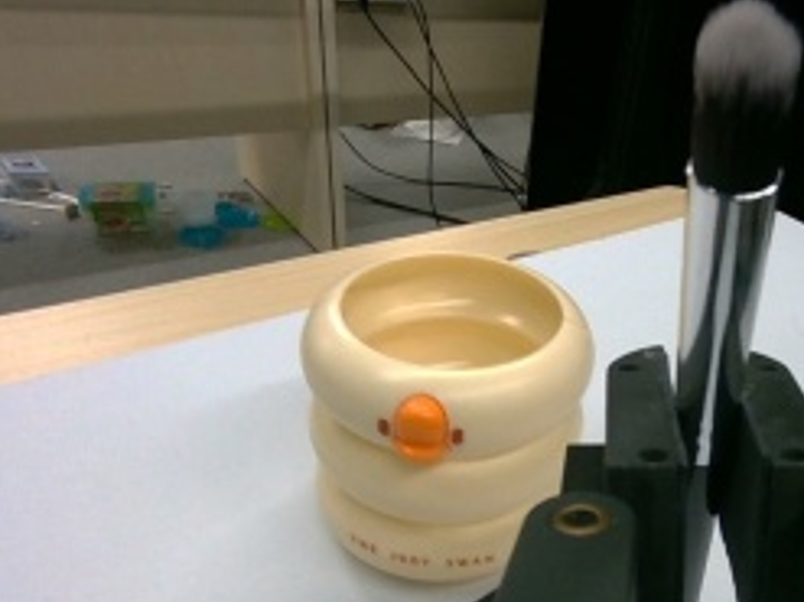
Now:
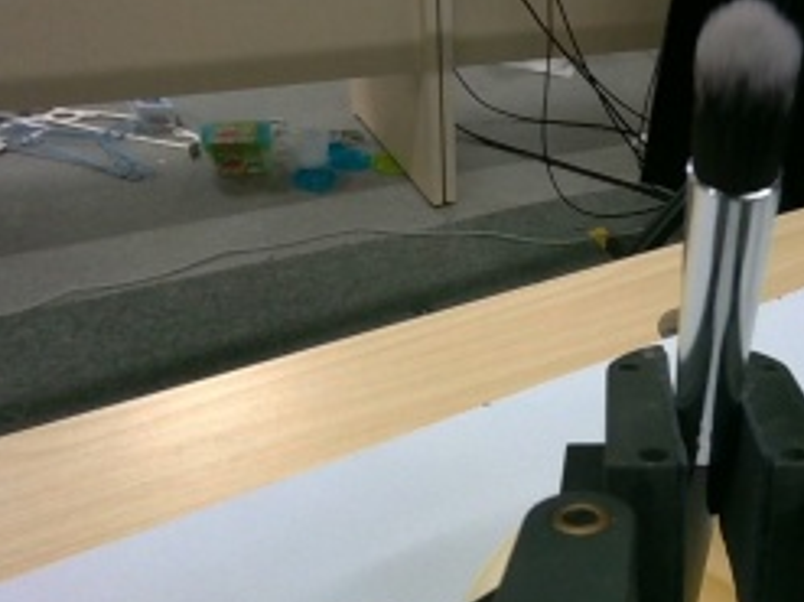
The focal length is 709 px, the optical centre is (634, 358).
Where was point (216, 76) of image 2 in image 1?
[99, 130]
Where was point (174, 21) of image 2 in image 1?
[55, 76]
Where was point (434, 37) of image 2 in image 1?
[320, 97]
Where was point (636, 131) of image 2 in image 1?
[522, 190]
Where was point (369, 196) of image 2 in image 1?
[258, 251]
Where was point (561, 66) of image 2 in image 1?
[449, 134]
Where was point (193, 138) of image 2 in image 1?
[70, 200]
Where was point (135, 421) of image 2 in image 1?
[46, 320]
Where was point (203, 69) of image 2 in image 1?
[85, 123]
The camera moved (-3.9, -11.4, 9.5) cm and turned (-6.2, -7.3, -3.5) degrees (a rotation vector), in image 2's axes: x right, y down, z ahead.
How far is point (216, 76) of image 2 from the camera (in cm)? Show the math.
Same point in image 1: (99, 130)
Lens distortion: small
Without the rotation = (99, 130) rotated by (6.2, 7.3, 3.5) degrees = (226, 36)
Shift in y = 36 - 76 = -40 px
Pixels from centre = 36 - 358 = -322 px
Depth = (focal length * move down - pixels from centre * move ahead) / shift = (709 * (-11.4) - (-322) * 9.5) / (-40) = (-8082.6 - (-3059)) / (-40) = -5023.6 / (-40) = 125.6 cm
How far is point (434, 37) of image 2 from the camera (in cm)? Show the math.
Same point in image 1: (320, 97)
Lens distortion: small
Without the rotation = (320, 97) rotated by (6.2, 7.3, 3.5) degrees = (429, 4)
Shift in y = 4 - 37 = -33 px
Pixels from centre = 4 - 358 = -354 px
Depth = (focal length * move down - pixels from centre * move ahead) / shift = (709 * (-11.4) - (-354) * 9.5) / (-33) = (-8082.6 - (-3363)) / (-33) = -4719.6 / (-33) = 143.0 cm
